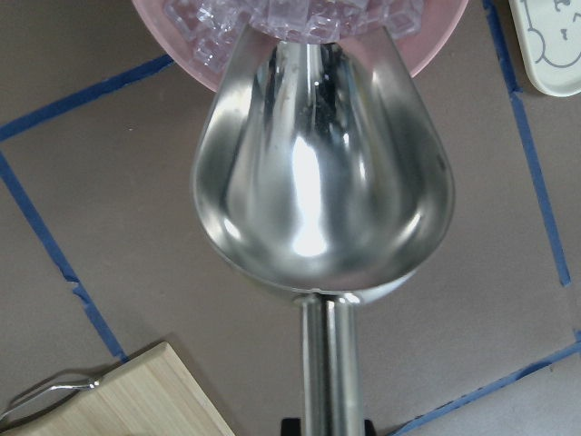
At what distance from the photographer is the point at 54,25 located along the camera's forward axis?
30.2 centimetres

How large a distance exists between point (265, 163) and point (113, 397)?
0.994 feet

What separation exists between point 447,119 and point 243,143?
0.252 meters

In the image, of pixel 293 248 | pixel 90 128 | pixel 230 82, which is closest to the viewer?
pixel 293 248

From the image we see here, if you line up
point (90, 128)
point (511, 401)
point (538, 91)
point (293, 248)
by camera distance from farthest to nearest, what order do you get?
point (511, 401) → point (538, 91) → point (90, 128) → point (293, 248)

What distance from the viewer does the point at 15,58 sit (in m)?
0.304

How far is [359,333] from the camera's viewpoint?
38.8cm

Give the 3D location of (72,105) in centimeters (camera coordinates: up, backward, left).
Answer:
(8.3, -31.6, 16.5)

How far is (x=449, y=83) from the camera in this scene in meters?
0.346

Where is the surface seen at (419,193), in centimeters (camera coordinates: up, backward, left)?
(0.8, -15.0, -4.6)

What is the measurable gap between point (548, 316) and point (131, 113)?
1.386 feet

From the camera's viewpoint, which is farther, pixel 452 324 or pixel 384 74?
pixel 452 324

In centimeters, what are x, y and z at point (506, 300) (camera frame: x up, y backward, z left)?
(-7.9, -39.9, -20.4)

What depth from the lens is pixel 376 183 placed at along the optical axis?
0.150m

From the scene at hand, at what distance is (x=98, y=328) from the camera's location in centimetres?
35.7

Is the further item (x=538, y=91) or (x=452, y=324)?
(x=452, y=324)

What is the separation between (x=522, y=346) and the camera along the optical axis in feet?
1.352

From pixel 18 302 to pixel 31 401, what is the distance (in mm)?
90

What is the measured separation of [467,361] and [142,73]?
0.389 meters

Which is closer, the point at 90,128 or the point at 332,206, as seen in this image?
the point at 332,206

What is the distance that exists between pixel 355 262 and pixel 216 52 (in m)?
0.185

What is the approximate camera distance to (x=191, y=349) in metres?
0.371

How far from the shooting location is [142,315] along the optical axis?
1.177ft
